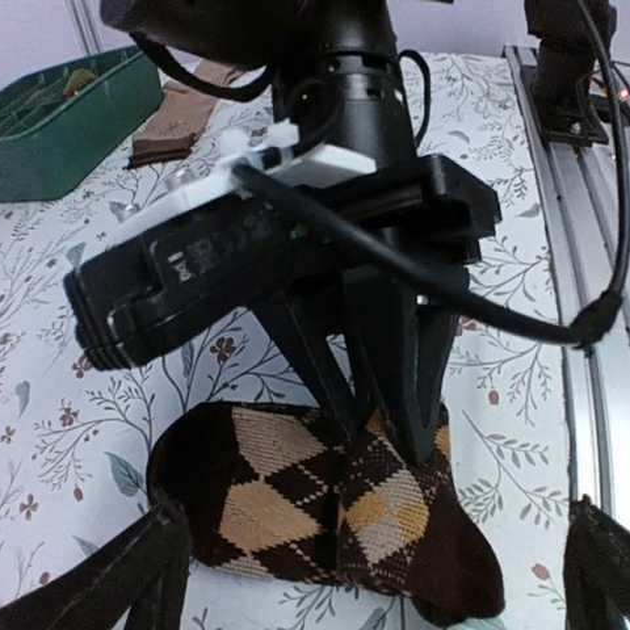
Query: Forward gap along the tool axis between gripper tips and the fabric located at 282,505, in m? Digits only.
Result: 0.055
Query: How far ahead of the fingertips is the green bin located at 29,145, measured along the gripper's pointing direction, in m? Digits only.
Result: 0.278
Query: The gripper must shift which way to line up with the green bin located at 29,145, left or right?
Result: left
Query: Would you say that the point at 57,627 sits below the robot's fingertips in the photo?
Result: Yes
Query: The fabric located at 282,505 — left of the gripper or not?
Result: Yes
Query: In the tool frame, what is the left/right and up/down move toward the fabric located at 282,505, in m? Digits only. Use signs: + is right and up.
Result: (-0.038, -0.058)
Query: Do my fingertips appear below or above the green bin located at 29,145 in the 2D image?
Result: Below
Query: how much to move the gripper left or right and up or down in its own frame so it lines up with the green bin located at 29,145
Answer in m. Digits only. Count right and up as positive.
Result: (-0.317, 0.090)
